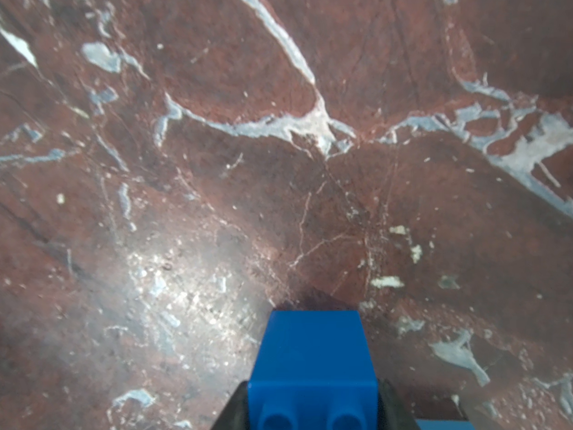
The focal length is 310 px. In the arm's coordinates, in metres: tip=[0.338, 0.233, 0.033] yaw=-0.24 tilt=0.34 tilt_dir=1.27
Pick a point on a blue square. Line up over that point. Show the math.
Blue square: pixel (310, 354)
Spot straight below the gripper: (314, 396)
Error right in the picture ~ -0.002 m
Error up in the picture ~ 0.016 m
Picture right, in the arm's axes = (cos(yaw), sin(yaw)) = (cos(-0.24), sin(-0.24)) = (0.971, -0.238)
Picture up, in the arm's axes = (-sin(yaw), cos(yaw)) = (0.238, 0.971)
Move = error right * picture right + error up * picture up = -0.002 * (0.971, -0.238) + 0.016 * (0.238, 0.971) = (0.002, 0.016) m
New position = tip + move = (0.338, 0.233) + (0.002, 0.016) = (0.340, 0.249) m
Distance to move = sqrt(0.002**2 + 0.016**2) = 0.016 m
Lined up before the move (within 0.02 m)? 0.016 < 0.02, so yes
